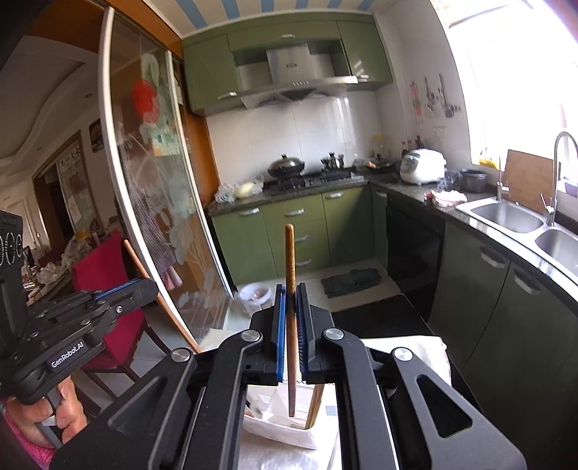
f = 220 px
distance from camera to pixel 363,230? 178.1 centimetres
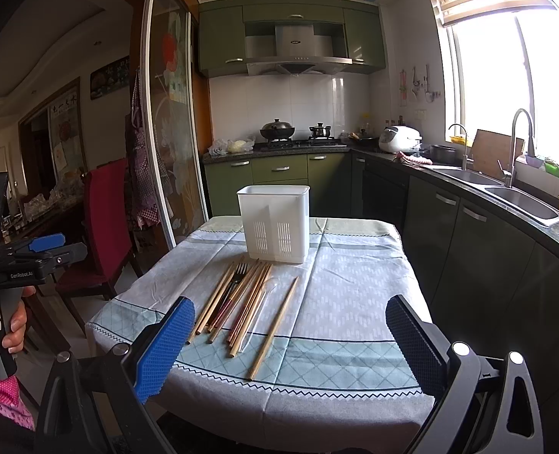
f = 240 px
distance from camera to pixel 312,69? 194.5 centimetres
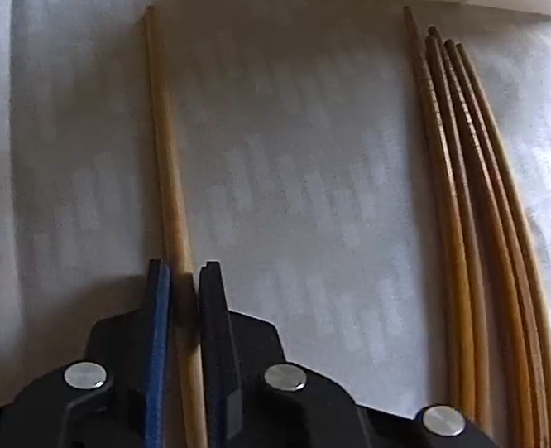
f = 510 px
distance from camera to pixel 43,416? 6.9 centimetres
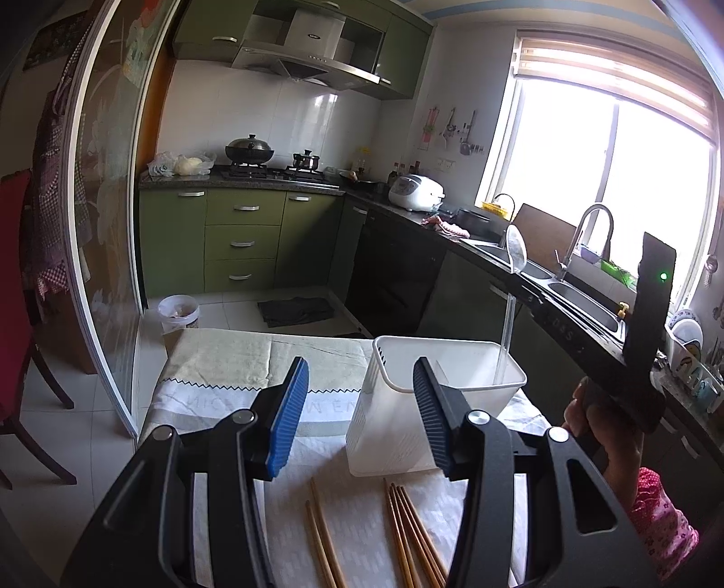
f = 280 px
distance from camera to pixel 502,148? 143.0 centimetres
